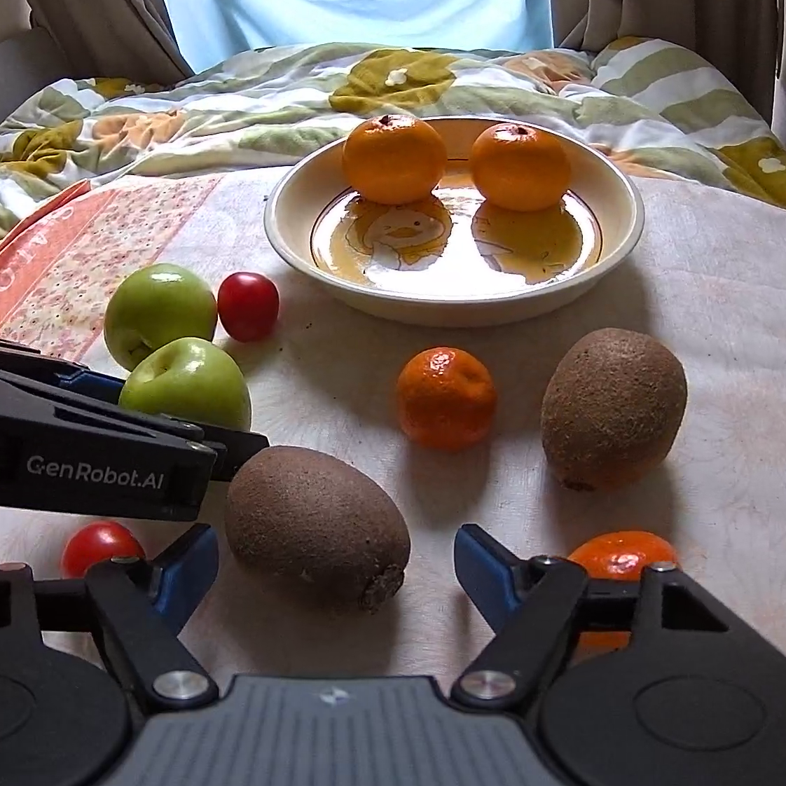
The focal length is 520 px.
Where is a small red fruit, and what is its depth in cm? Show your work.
Pixel: (248, 296)
Endpoints: (218, 306), (278, 306)
Span in pixels = 278 - 218 = 60 px
Actual span ~ 2.9 cm
Depth = focal length * actual span / span in pixels = 520 * 2.9 / 60 = 25.1 cm
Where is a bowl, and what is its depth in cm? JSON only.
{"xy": [450, 258], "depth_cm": 25.9}
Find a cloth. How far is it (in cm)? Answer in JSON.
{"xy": [766, 496], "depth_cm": 15.0}
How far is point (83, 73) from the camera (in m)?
1.348
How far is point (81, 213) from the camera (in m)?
0.418
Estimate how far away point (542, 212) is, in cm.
26.8
